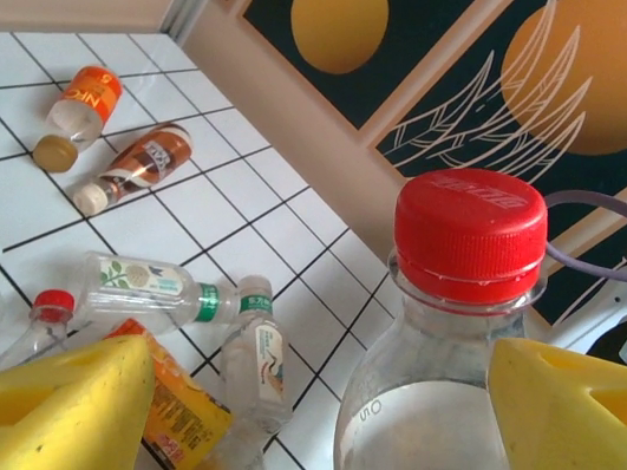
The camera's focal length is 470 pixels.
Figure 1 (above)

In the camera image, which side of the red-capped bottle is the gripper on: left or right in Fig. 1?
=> Left.
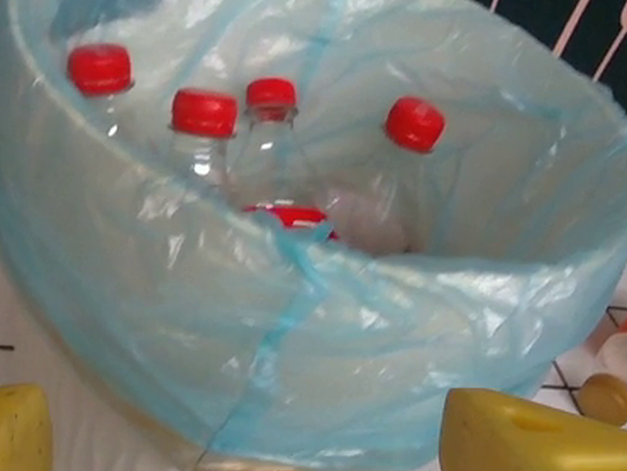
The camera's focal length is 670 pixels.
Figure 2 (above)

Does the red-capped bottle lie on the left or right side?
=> Left.
